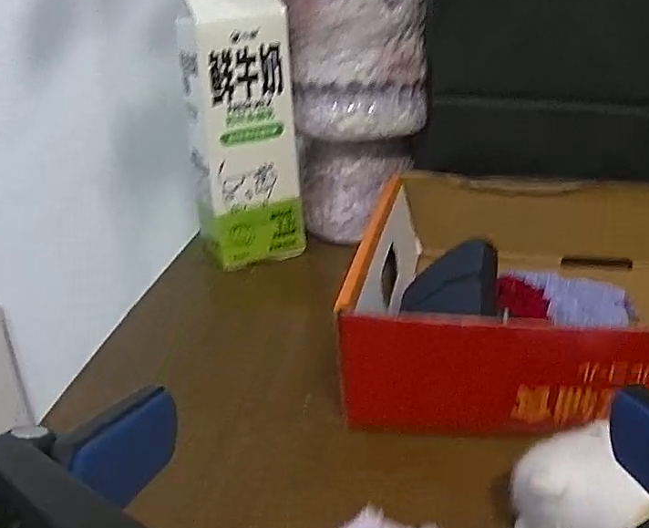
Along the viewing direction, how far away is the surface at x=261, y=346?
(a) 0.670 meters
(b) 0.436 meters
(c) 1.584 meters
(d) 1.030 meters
b
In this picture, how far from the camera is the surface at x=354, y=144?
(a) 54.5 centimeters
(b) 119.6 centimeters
a
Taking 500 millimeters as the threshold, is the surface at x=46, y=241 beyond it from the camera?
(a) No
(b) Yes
b
